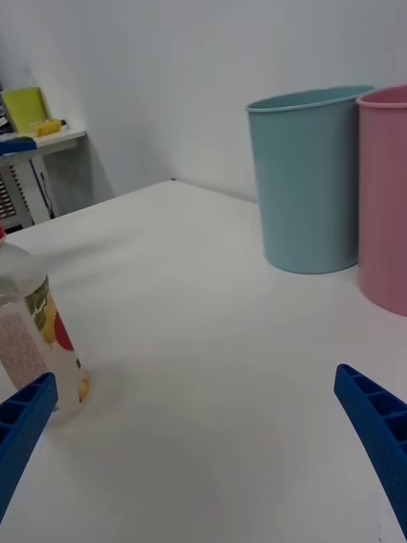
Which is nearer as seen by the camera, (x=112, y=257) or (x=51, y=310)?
(x=51, y=310)

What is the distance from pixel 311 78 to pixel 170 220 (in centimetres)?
37.9

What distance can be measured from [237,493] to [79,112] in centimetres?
165.8

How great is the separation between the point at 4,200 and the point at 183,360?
10.881ft

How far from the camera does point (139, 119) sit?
1143 mm

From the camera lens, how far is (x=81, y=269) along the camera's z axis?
0.67 meters

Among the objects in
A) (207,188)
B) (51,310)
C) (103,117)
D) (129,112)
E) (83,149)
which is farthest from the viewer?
(83,149)

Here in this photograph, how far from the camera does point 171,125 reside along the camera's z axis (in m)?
1.00

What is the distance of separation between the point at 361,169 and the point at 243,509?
13.74 inches

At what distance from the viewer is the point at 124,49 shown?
1047 mm

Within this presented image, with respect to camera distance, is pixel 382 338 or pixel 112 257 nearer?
pixel 382 338

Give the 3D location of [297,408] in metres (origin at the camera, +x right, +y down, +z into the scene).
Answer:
(0.084, 0.123, 0.337)

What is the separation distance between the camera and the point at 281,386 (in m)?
0.36

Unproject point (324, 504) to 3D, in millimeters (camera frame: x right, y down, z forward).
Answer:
(85, 163, 262)

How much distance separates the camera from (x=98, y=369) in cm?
42.4

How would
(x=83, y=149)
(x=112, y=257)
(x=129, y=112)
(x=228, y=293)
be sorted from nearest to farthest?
(x=228, y=293)
(x=112, y=257)
(x=129, y=112)
(x=83, y=149)

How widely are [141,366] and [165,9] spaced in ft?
2.61

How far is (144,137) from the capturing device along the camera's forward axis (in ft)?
3.83

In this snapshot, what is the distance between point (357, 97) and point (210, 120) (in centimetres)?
48.5

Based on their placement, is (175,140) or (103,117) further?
(103,117)

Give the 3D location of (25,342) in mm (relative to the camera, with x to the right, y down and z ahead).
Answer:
(-151, 60, 313)

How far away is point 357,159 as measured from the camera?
1.486 ft

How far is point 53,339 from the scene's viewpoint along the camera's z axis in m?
0.33
